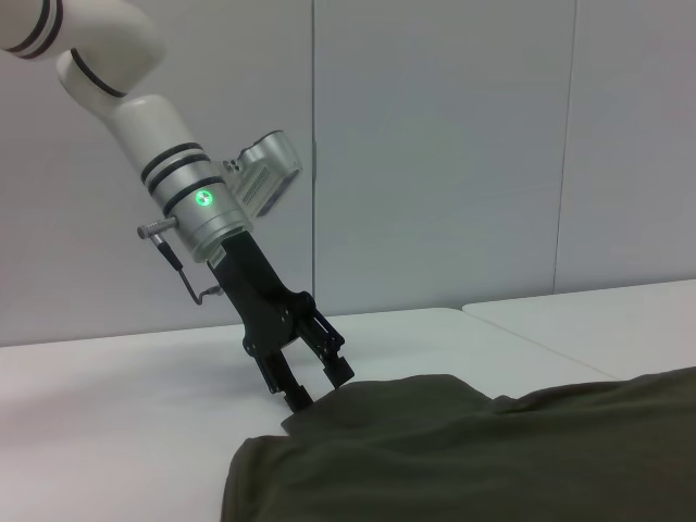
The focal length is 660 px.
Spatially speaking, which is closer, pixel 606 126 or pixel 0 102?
pixel 0 102

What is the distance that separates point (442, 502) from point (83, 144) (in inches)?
21.63

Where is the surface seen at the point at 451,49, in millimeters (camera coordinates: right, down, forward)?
(130, -285, 884)

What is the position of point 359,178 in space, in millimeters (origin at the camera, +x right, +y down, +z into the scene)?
(6, -111, 870)

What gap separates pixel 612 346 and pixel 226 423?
454mm

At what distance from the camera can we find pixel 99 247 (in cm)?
75.4

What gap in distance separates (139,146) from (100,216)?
0.777ft

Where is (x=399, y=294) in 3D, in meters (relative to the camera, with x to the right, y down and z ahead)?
(0.063, 0.044, 0.924)

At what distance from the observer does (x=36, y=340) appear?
0.743 m

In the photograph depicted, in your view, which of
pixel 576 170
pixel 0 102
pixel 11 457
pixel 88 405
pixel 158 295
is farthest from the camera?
pixel 576 170

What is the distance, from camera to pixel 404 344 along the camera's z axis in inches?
29.86

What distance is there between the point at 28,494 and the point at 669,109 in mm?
1013

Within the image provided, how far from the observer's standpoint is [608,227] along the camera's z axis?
1.050 meters

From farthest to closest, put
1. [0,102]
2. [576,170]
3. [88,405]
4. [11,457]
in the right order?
[576,170] → [0,102] → [88,405] → [11,457]

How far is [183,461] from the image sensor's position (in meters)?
0.481

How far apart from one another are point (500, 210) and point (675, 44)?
1.265 ft

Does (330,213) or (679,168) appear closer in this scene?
(330,213)

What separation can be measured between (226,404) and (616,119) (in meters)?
0.750

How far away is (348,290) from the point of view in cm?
89.2

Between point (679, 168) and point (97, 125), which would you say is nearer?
point (97, 125)

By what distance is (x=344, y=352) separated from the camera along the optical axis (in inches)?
28.75

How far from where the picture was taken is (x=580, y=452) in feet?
1.565

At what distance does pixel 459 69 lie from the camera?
895mm
